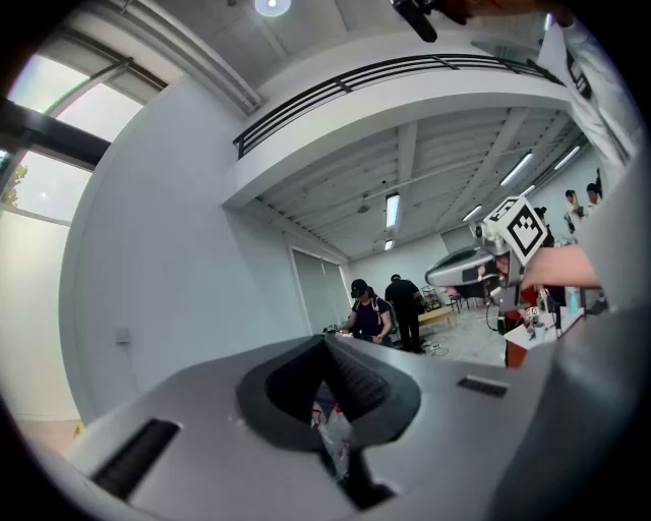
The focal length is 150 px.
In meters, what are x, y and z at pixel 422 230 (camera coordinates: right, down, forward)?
(3.068, -0.895, 4.230)

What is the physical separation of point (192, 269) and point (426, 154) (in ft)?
9.45

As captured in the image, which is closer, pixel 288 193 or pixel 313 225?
pixel 288 193

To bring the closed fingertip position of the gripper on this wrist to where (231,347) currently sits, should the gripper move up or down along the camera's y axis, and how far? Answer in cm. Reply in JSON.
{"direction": "down", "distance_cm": 63.3}

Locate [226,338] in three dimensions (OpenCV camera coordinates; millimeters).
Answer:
(-747, 608, 978)

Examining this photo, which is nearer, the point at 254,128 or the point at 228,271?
the point at 228,271

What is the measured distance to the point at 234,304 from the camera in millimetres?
1163

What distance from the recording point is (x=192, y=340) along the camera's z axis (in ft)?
2.44

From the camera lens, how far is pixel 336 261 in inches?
173.11

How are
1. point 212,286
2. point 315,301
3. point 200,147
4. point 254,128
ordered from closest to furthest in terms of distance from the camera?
point 212,286, point 200,147, point 254,128, point 315,301

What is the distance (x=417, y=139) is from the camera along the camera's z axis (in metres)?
1.38

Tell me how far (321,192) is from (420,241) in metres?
3.79

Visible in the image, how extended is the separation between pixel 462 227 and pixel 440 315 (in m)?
3.35

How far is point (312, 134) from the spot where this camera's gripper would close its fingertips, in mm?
1362

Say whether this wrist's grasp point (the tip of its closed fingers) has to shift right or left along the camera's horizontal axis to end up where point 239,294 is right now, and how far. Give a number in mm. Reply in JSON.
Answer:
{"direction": "left", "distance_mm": 764}

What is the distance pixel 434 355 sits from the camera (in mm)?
1870

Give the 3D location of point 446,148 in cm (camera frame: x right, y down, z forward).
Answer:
(168.5, -153.8, 148.8)

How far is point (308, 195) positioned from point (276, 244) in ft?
2.64

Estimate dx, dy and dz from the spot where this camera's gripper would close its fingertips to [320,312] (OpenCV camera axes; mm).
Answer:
(-63, 944, 2630)

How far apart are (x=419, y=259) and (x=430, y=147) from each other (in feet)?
11.33

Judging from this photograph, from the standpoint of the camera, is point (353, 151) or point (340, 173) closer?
point (353, 151)

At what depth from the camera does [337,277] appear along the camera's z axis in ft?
14.26

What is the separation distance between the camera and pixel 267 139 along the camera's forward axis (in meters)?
1.20

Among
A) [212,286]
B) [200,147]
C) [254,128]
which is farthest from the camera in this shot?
[254,128]

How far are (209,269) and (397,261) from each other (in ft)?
15.02

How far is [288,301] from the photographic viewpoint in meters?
1.88

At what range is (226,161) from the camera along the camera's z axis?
1516 mm
